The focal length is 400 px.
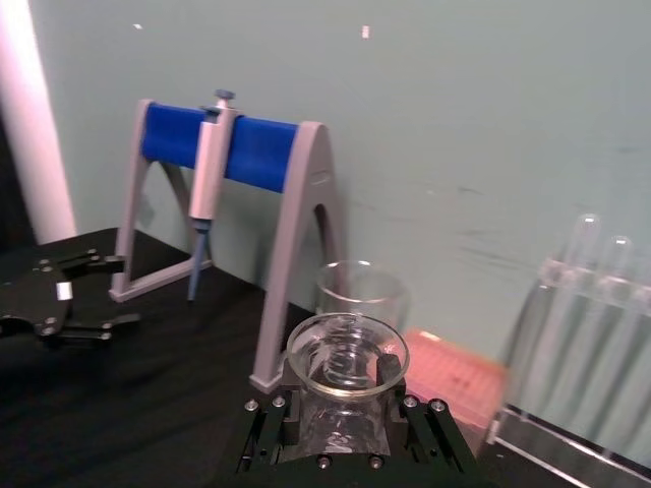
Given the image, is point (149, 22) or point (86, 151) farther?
point (86, 151)

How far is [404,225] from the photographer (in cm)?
44.5

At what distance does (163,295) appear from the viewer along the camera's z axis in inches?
23.06

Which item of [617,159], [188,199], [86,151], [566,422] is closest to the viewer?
[617,159]

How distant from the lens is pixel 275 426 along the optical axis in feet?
0.423

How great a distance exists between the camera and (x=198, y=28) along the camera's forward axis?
1.807 ft

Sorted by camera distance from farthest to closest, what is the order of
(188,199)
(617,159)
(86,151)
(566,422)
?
1. (86,151)
2. (188,199)
3. (566,422)
4. (617,159)

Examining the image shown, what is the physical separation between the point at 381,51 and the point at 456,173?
0.144m

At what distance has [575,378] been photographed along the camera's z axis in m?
0.377

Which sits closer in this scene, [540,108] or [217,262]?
[540,108]

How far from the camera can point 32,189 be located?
934 mm

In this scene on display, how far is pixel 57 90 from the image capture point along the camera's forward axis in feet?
2.835

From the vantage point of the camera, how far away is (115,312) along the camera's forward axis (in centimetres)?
53.6

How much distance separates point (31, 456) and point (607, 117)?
1.791 ft

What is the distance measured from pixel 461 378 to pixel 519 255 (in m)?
0.131

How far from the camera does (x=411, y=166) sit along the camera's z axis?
41.9 cm

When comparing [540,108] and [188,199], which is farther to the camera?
[188,199]

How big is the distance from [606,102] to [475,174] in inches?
4.49

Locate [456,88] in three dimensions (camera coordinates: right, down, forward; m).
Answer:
(0.124, -0.144, 0.370)

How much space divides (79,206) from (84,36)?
0.411 m

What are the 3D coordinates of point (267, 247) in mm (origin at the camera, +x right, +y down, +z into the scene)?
(-83, 5, 597)

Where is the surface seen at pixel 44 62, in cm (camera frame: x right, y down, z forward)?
(-60.4, -39.4, 86.1)

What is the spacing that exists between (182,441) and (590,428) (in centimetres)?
38.4
